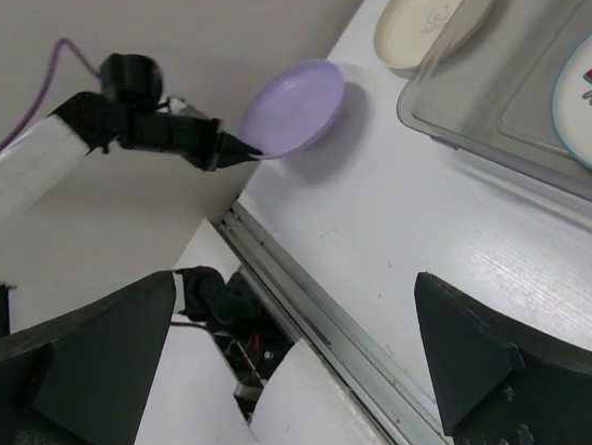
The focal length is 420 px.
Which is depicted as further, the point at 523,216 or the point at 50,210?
the point at 50,210

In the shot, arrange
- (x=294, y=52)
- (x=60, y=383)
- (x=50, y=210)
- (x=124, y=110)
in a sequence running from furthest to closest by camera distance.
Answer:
(x=294, y=52)
(x=50, y=210)
(x=124, y=110)
(x=60, y=383)

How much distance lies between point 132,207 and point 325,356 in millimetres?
478

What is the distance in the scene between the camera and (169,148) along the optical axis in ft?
1.91

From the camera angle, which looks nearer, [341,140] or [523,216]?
[523,216]

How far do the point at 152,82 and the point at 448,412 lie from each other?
558mm

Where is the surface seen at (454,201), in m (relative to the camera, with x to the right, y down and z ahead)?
(0.185, -0.024, 0.486)

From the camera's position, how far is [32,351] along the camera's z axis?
79mm

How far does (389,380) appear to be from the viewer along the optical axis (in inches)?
18.26

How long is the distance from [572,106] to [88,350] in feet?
1.57

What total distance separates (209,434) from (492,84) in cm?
62.6

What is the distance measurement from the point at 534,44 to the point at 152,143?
0.49 metres

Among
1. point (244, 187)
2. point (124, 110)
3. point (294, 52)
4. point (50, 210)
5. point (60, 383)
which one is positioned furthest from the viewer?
point (244, 187)

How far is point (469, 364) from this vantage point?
0.10 m

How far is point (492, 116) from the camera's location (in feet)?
1.61

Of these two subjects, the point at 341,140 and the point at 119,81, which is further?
the point at 341,140

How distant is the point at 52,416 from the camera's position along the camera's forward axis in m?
0.08

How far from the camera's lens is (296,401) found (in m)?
0.53

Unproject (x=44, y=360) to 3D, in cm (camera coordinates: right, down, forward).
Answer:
(-4.6, 2.5, 7.9)

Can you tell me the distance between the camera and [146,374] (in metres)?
0.12

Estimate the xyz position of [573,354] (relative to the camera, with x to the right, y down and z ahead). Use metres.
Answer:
(0.051, 0.024, 0.075)

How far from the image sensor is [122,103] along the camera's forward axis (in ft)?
1.74

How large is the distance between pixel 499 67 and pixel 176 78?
52.2 cm
